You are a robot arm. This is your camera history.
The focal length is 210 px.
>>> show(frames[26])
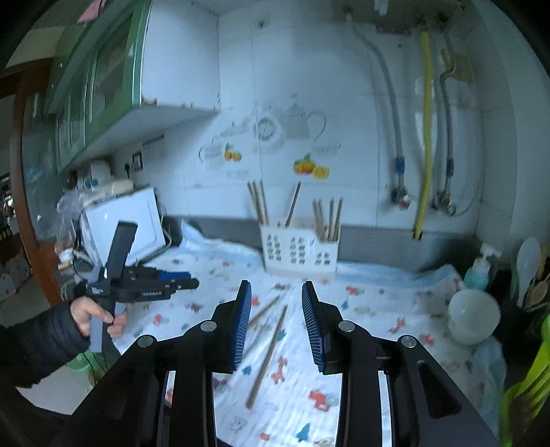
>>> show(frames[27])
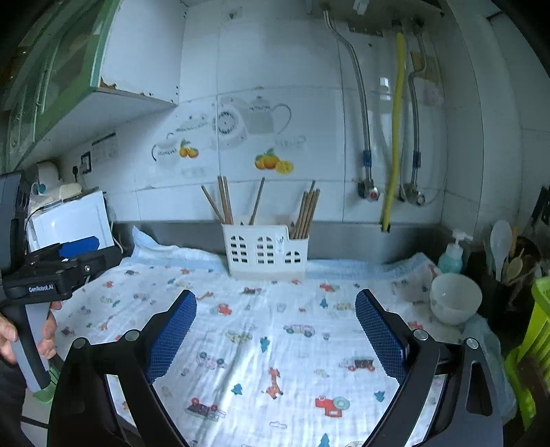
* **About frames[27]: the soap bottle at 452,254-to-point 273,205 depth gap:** 19.9 cm
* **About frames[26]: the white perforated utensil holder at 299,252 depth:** 50.7 cm
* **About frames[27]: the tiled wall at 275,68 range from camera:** 42.3 cm
